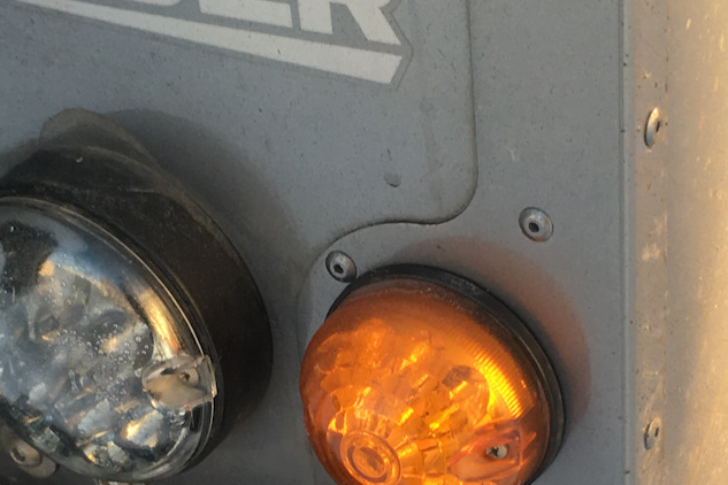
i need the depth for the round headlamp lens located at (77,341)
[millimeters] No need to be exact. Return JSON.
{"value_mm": 674}
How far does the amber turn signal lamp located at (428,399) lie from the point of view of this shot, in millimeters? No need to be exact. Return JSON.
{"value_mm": 632}
